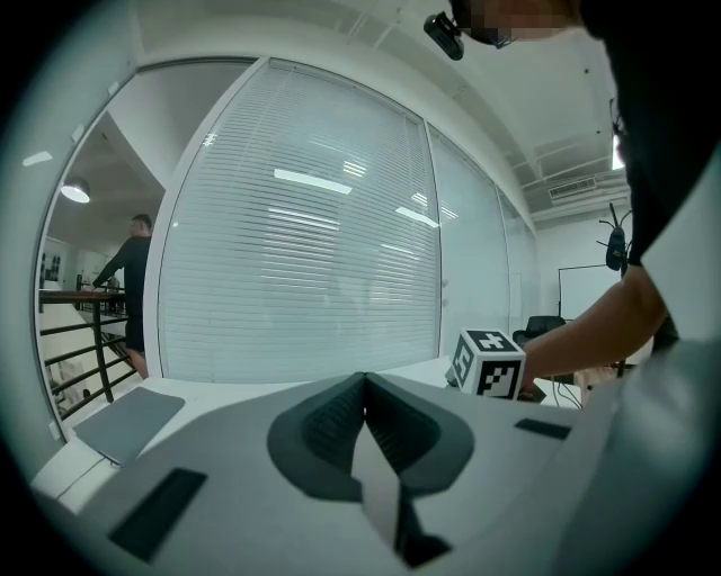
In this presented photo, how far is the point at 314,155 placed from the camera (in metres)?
0.53

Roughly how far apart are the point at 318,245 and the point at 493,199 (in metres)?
1.75

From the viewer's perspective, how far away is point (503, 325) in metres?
1.18

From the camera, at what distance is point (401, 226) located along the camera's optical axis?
2.275 feet

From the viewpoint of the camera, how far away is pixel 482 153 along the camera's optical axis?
1308mm

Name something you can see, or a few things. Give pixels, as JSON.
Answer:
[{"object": "standing person", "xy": [133, 281]}]

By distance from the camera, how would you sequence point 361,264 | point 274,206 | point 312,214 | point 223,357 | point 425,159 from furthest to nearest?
point 425,159 → point 361,264 → point 312,214 → point 274,206 → point 223,357

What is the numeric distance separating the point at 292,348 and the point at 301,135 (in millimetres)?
779

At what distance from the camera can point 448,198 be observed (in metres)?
0.88

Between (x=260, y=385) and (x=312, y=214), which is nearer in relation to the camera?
(x=260, y=385)

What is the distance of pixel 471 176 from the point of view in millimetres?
1091

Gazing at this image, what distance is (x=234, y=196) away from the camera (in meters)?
0.41

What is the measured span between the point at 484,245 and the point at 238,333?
147.8 cm

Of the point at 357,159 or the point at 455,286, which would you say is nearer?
the point at 357,159

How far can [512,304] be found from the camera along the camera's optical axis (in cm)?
128.4

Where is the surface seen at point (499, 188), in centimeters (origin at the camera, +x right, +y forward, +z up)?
(152.1, 138.1, 109.7)

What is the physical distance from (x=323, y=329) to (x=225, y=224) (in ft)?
1.44

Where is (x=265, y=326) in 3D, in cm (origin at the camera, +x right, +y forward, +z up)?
(-27.3, 44.5, -11.0)
